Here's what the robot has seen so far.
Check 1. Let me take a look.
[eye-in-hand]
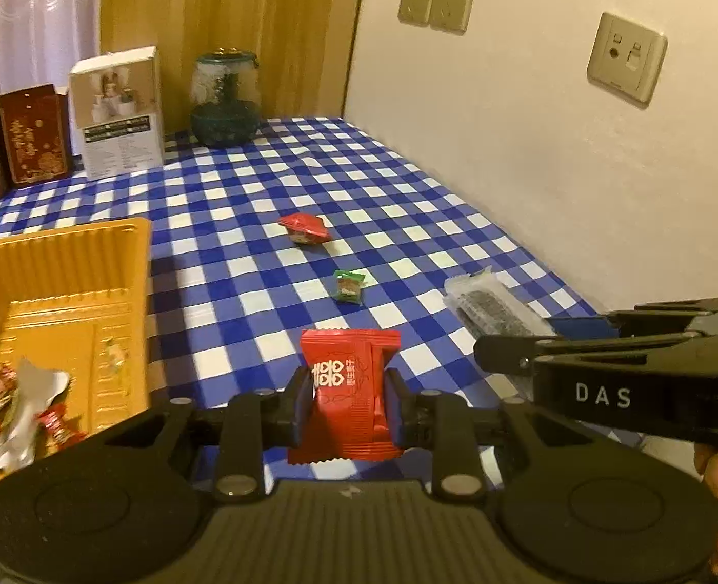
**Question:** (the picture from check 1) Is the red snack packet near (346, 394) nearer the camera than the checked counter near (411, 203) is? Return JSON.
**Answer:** {"value": true}

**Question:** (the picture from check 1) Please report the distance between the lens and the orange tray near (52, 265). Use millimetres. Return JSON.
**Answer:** {"value_mm": 288}

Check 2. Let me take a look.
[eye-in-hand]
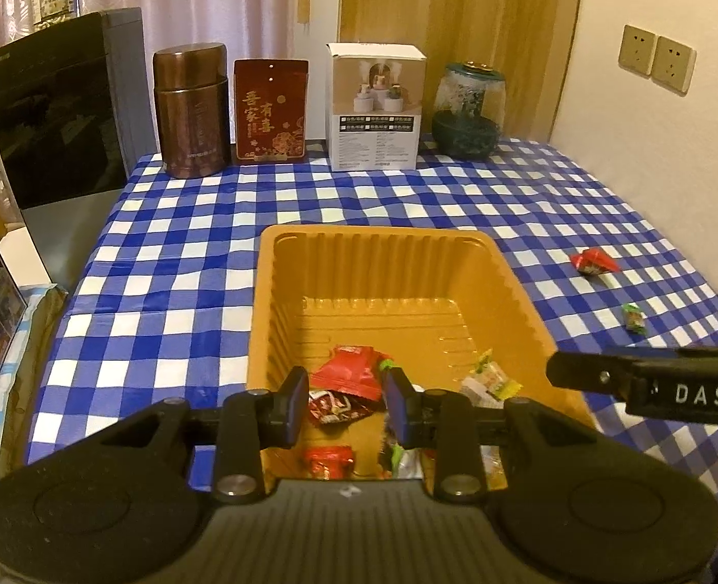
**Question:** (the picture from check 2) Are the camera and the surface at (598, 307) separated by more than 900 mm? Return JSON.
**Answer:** {"value": false}

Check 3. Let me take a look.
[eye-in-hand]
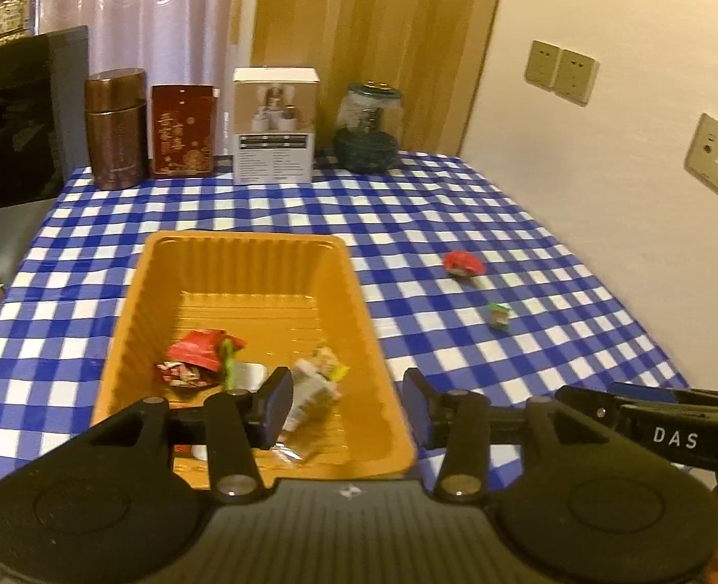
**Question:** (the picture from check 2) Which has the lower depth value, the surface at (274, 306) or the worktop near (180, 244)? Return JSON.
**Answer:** {"value": "surface at (274, 306)"}

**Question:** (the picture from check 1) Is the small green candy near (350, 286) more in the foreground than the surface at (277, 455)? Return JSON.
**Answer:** {"value": false}

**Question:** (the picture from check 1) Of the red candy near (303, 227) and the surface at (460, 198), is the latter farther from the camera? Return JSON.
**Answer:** {"value": true}

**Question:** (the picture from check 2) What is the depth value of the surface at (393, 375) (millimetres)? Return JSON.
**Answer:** {"value_mm": 137}

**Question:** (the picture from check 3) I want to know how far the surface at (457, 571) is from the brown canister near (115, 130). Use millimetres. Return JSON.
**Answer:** {"value_mm": 662}

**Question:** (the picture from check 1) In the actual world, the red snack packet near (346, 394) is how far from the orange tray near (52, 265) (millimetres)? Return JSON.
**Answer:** {"value_mm": 336}

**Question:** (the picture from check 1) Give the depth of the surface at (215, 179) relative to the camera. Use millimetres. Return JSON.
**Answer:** {"value_mm": 515}

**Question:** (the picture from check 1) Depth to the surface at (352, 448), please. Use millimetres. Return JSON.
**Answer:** {"value_mm": 138}

